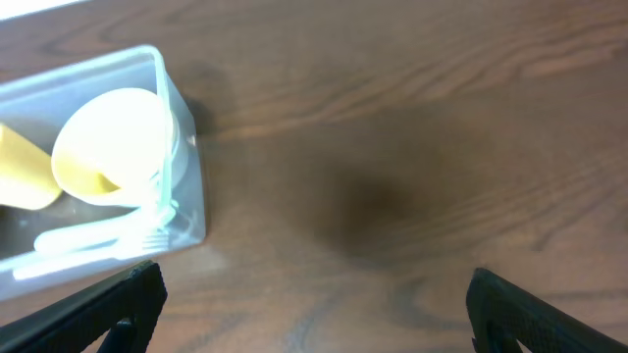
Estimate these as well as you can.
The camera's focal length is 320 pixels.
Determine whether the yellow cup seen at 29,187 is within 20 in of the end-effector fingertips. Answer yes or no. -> yes
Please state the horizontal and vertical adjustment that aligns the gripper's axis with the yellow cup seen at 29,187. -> 11.4 in left, 2.9 in down
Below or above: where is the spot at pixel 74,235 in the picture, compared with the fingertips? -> above
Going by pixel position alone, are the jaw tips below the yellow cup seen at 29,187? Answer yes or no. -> yes
